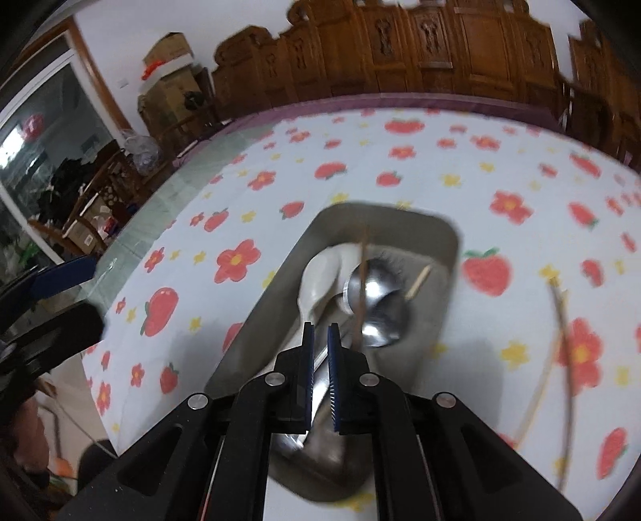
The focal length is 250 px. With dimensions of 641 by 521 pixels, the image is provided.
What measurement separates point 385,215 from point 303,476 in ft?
0.719

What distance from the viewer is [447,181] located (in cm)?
27.0

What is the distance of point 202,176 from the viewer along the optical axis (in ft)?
1.817

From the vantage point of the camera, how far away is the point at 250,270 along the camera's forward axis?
0.910 feet

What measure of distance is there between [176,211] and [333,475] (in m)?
0.552

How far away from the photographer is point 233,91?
1326 mm

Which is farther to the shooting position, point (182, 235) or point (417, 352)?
point (182, 235)

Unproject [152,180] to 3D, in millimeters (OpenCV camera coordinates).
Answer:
(-1166, -627, 1359)

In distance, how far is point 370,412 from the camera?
0.227 feet

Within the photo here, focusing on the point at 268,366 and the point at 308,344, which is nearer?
the point at 308,344

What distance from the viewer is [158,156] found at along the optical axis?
1371 millimetres

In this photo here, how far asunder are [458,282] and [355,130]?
38.7cm

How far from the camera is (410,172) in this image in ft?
0.986

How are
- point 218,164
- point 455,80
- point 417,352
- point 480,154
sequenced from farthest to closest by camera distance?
point 455,80
point 218,164
point 480,154
point 417,352

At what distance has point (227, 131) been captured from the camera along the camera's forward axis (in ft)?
4.111

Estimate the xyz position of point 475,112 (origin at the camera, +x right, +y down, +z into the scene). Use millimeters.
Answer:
(554, -562, 608)

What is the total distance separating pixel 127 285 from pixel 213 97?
1.793 m

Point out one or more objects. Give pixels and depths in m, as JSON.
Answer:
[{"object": "metal tray", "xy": [448, 256], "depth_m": 0.184}, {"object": "brown chopstick", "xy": [362, 280], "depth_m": 0.177}]
